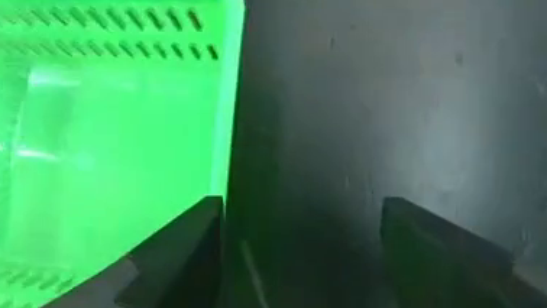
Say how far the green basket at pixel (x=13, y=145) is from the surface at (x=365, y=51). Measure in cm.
16.1 cm
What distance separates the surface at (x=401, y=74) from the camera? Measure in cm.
19.1 cm
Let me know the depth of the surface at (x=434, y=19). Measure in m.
0.191 m
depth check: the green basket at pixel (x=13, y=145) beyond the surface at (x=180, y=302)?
yep
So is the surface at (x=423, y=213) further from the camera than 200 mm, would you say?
nope
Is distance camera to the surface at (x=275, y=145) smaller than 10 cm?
nope
